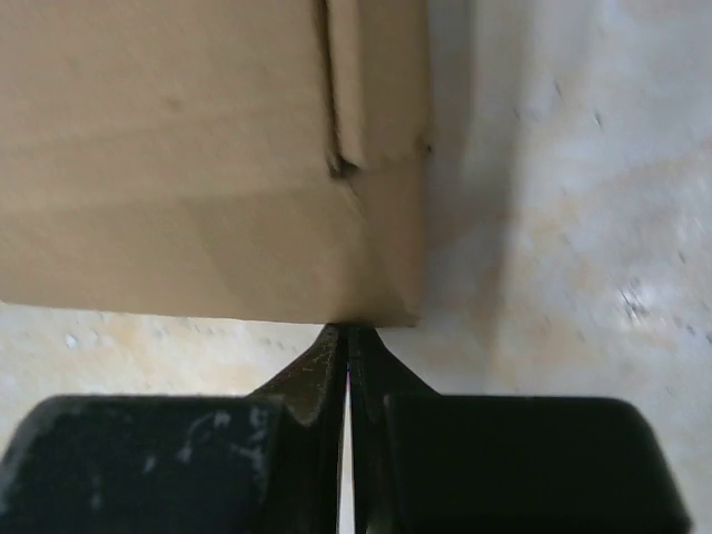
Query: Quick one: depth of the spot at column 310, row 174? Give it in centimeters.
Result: 8.7 centimeters
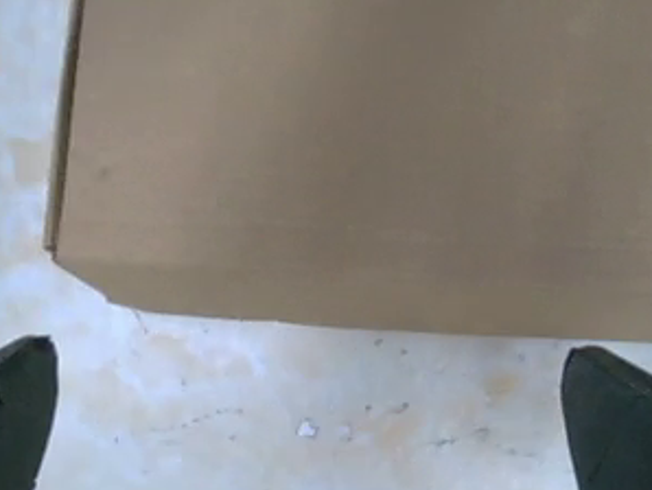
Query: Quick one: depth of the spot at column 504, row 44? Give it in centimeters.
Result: 29.2 centimeters
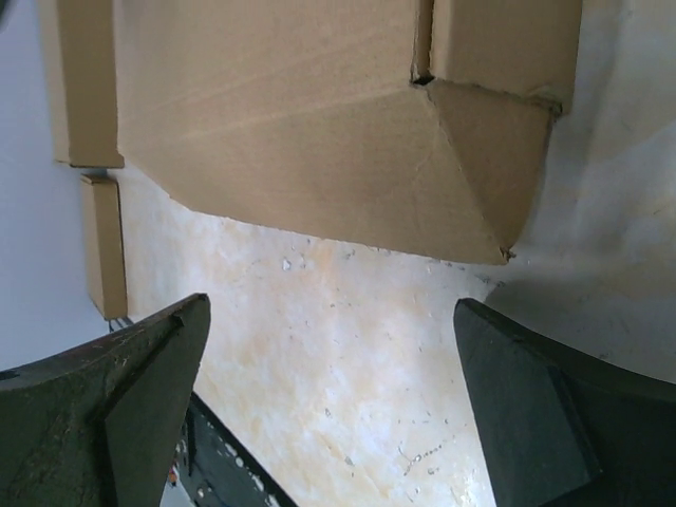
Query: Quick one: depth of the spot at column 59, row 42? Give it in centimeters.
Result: 47.9 centimeters
